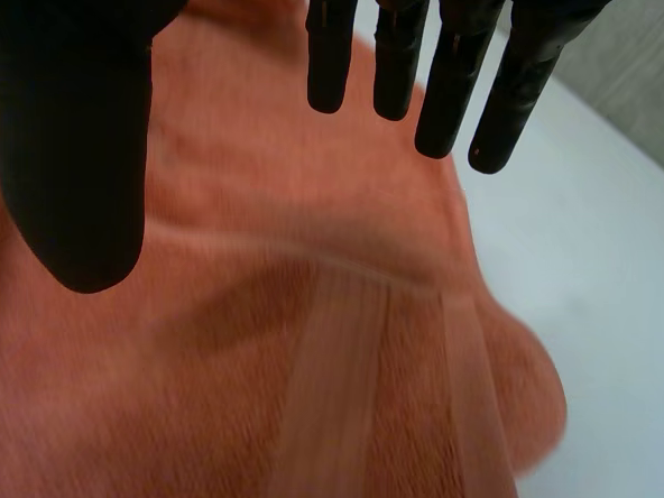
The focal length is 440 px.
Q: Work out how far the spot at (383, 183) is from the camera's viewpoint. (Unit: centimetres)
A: about 27.0 centimetres
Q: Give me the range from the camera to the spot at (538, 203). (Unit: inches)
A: about 13.9 inches
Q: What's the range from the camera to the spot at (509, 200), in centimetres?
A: about 34.1 centimetres
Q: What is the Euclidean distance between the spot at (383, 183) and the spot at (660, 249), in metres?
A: about 0.281 metres
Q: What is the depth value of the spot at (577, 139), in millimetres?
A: about 477 millimetres
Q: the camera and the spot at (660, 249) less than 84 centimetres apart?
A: yes
